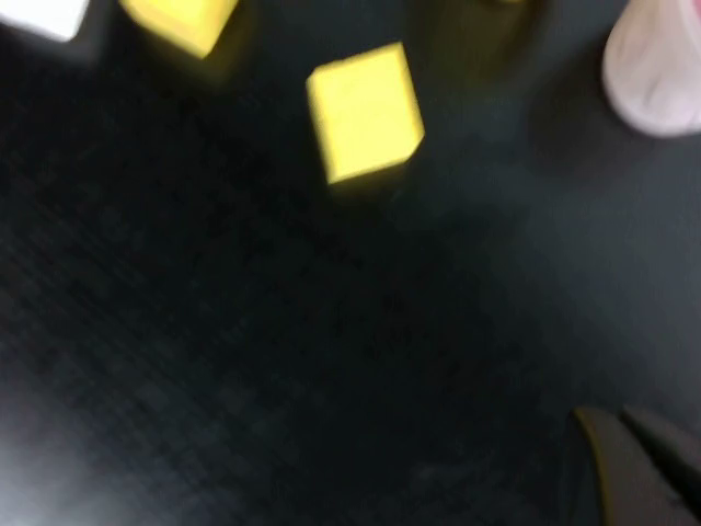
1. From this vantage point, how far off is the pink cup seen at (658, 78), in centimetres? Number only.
26.0
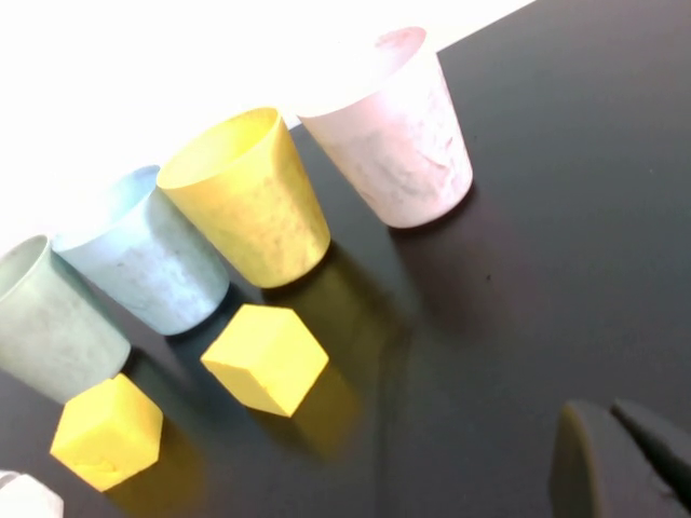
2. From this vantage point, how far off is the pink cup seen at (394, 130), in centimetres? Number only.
28.1
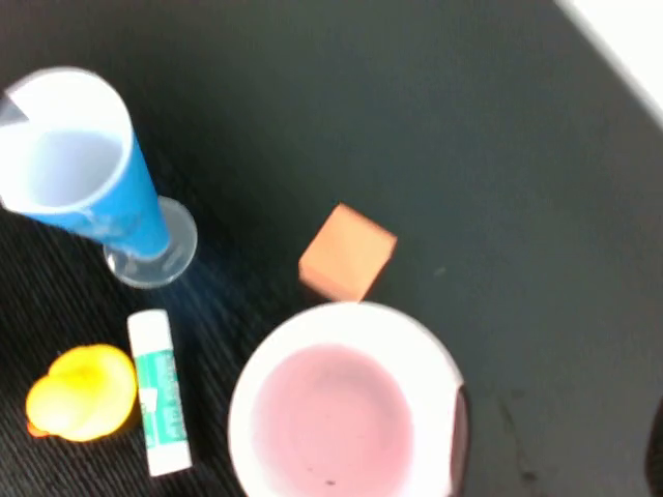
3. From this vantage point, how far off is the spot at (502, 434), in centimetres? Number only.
34.1
